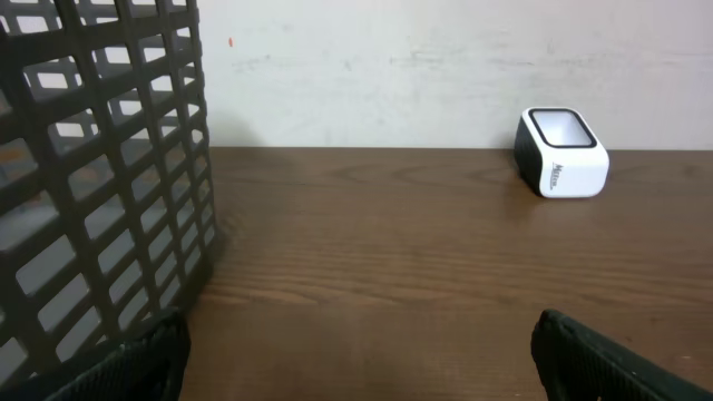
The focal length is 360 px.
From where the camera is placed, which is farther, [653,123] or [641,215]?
[653,123]

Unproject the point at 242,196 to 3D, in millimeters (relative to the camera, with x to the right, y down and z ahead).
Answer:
(-157, -6, 485)

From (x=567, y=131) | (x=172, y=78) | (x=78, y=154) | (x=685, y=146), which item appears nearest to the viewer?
(x=78, y=154)

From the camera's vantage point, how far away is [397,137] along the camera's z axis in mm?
610

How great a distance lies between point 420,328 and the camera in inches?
11.90

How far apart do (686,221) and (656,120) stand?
0.781 ft

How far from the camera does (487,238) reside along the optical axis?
1.327 feet

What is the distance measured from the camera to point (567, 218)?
1.437 feet

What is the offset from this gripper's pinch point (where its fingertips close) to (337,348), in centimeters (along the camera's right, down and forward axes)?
(-1.7, 8.3, 19.1)

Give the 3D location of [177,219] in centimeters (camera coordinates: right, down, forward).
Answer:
(-13.3, 1.4, 26.3)

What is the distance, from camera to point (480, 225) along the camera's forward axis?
0.428 meters

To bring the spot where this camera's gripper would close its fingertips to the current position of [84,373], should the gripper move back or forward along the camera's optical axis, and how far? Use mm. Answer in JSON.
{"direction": "back", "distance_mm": 31}

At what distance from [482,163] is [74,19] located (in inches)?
20.64

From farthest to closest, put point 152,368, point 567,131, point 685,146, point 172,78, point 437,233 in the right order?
point 685,146 > point 567,131 > point 437,233 > point 172,78 > point 152,368

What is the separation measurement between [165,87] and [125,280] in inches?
4.97

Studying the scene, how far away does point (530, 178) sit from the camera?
0.497m

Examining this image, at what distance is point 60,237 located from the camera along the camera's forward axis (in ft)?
0.541

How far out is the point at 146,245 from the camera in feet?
0.737

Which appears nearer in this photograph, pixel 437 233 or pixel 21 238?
pixel 21 238

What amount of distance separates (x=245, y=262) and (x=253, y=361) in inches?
4.69

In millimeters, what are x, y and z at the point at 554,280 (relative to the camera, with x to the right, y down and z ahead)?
(189, 76, 349)

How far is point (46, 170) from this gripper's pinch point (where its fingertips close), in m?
0.145

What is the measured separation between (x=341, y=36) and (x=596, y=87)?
40.3 centimetres

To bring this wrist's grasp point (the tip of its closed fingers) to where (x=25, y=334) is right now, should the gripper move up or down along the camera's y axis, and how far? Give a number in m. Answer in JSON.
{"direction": "down", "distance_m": 0.021}

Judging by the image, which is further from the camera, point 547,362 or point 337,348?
point 337,348

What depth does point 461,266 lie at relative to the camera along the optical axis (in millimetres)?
367

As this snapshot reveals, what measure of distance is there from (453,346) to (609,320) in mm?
142
